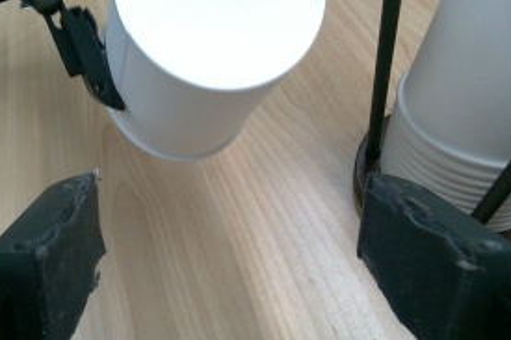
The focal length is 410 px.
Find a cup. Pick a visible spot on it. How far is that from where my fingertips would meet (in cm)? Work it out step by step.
Where the fingertips would meet: pixel (229, 201), depth: about 11.2 cm
Cup: pixel (214, 47), depth: about 12.0 cm
Forward = object depth - fingertip depth = 12.0 - 11.2 = 0.8 cm
Right of the fingertips: about -0.4 cm
Down from the fingertips: about -4.5 cm
Total distance = sqrt(forward^2 + right^2 + down^2) = sqrt(0.8^2 + (-0.4)^2 + (-4.5)^2) = 4.6 cm
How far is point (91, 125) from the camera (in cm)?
30.2
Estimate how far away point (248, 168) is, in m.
0.25
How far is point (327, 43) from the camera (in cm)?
30.9
